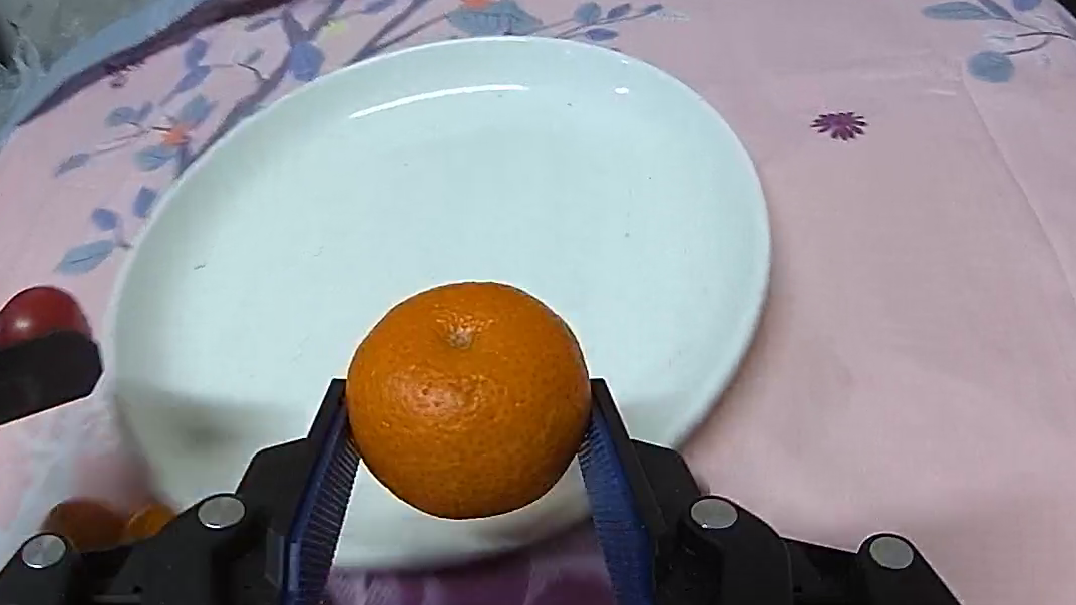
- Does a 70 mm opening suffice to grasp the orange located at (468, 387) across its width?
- Yes
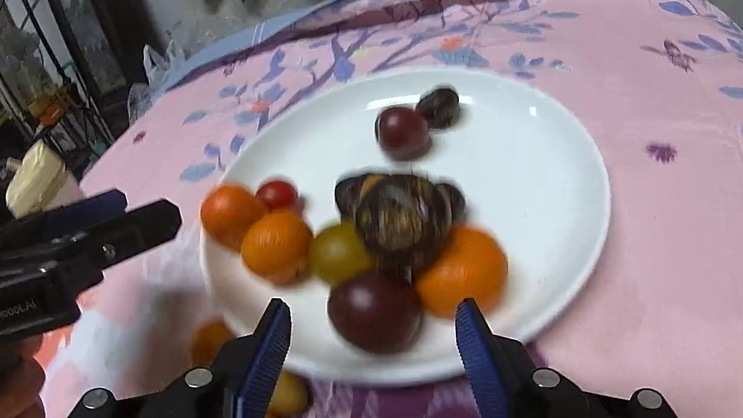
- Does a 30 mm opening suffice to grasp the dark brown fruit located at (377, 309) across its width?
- No
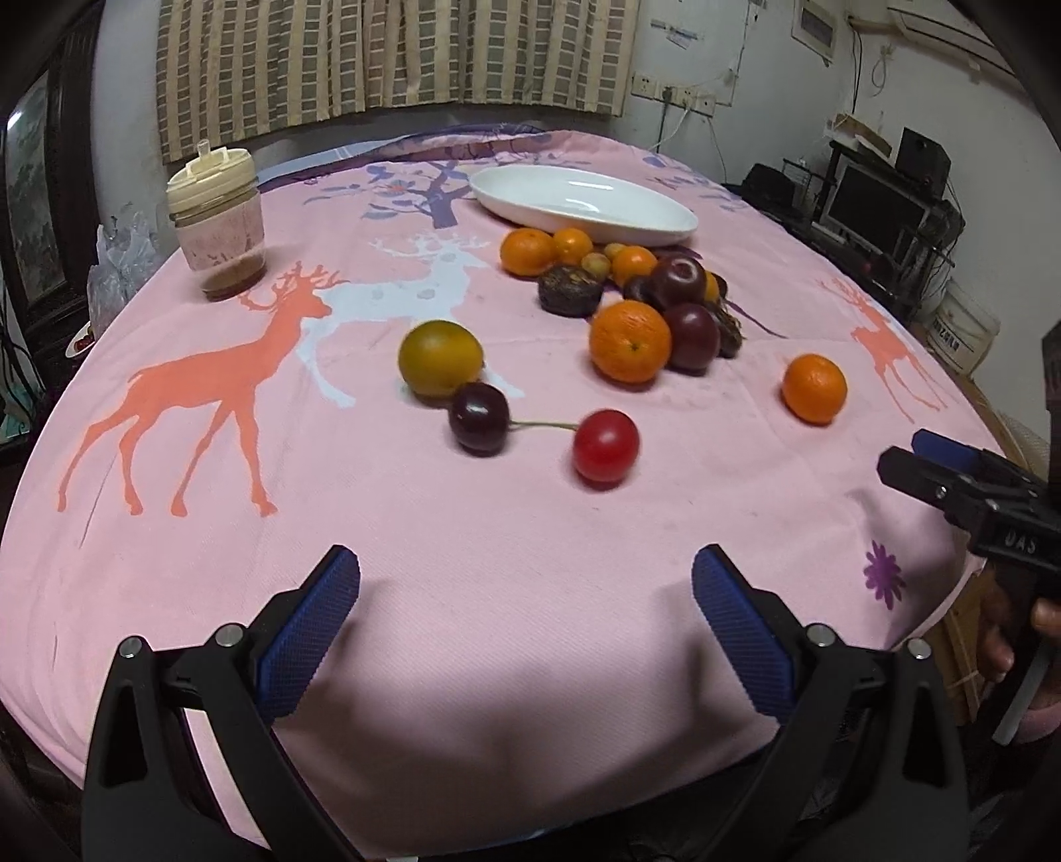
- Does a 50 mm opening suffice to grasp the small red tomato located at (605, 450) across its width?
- Yes
